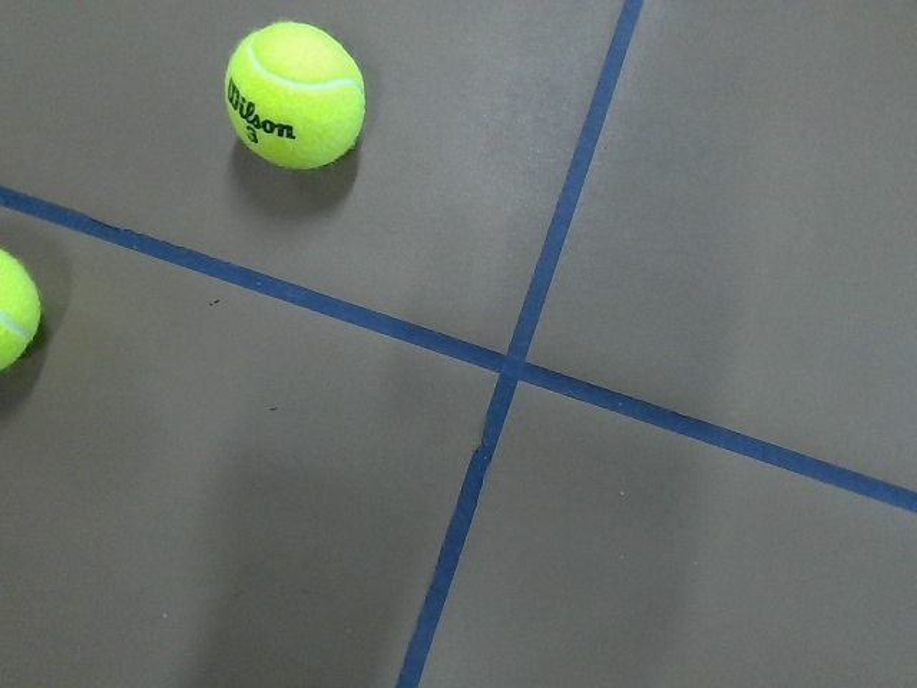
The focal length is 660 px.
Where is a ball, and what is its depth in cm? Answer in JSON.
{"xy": [294, 82], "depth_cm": 30.0}
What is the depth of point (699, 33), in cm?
37.5
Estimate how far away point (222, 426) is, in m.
0.340
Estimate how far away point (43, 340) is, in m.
0.346
